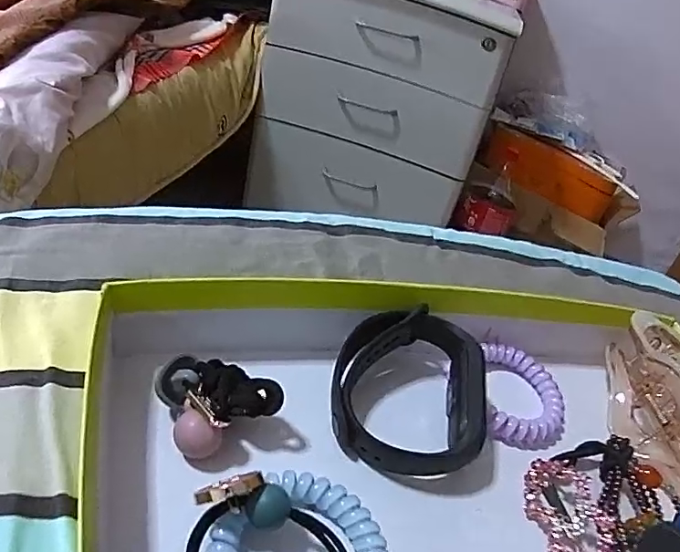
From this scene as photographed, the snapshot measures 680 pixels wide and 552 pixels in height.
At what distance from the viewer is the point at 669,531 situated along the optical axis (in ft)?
0.423

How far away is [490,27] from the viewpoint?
0.802 meters

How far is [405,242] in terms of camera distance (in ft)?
0.980

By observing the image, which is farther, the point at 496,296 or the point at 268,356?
the point at 496,296

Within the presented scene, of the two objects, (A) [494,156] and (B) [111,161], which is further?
(A) [494,156]

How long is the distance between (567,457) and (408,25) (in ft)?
2.601

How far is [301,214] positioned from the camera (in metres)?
0.297

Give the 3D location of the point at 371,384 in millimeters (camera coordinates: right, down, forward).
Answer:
(12, 40, 208)

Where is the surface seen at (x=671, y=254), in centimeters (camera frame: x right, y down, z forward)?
(89.3, -11.7, 133.8)

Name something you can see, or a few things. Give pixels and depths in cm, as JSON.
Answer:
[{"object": "teal bead", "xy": [266, 509], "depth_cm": 14.0}, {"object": "pink ball", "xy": [198, 436], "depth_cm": 15.9}, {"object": "lime-edged tray", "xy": [348, 292], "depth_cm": 20.6}]

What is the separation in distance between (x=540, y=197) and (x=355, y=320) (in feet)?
3.407

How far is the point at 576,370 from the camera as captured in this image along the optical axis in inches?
9.98

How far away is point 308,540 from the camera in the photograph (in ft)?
0.497

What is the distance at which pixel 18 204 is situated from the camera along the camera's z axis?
1.530 feet

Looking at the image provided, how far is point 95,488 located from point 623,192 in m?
1.221

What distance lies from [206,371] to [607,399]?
18.8 cm

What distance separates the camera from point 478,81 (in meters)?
0.856

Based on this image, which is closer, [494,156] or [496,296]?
[496,296]
